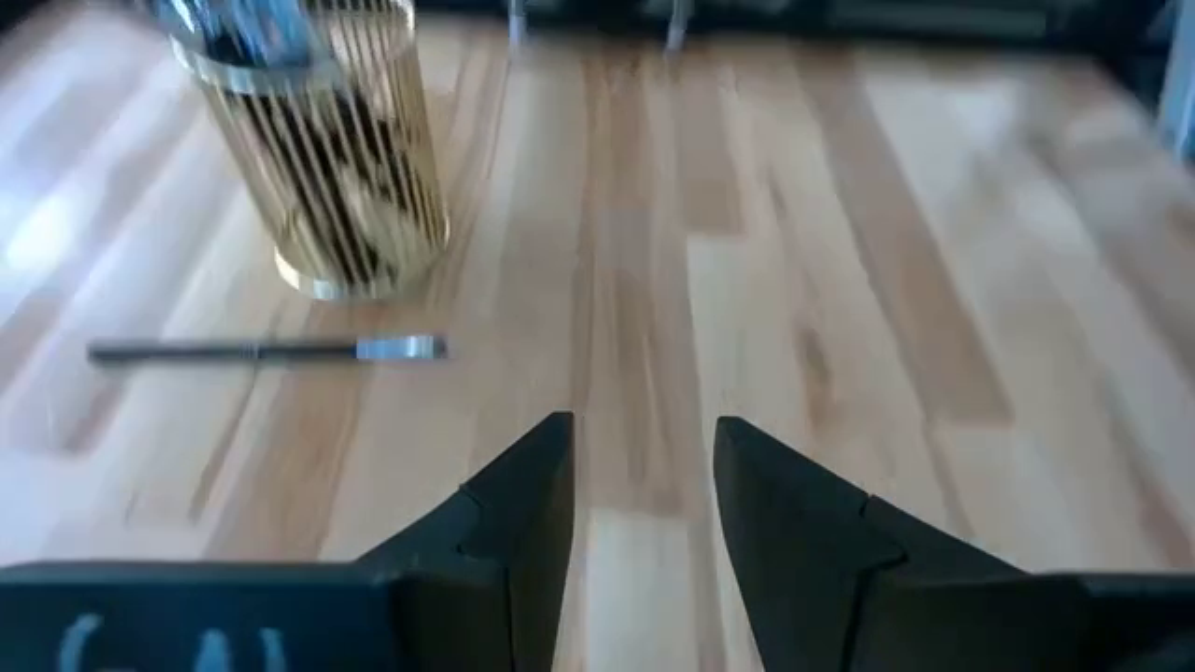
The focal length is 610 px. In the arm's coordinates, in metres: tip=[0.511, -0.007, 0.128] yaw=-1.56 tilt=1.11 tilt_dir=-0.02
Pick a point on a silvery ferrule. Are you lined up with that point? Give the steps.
Silvery ferrule: at (396, 348)
Spot straight below the gripper: (615, 641)
Gap right in the picture ≈ -0.091 m
Gap up in the picture ≈ 0.108 m
Picture right, in the arm's axes = (cos(yaw), sin(yaw)) = (cos(-1.56), sin(-1.56)) = (0.011, -1.000)
Picture up, in the arm's axes = (-sin(yaw), cos(yaw)) = (1.000, 0.011)
Move = gap right × picture right + gap up × picture up = -0.091 × (0.011, -1.000) + 0.108 × (1.000, 0.011) = (0.107, 0.092) m
Target = tip + move = (0.511, -0.007) + (0.107, 0.092) = (0.618, 0.085) m
Length of the move = √(0.107² + 0.092²) = 0.141 m
Lined up (within 0.02 m)? 0.141 ≥ 0.02, so no
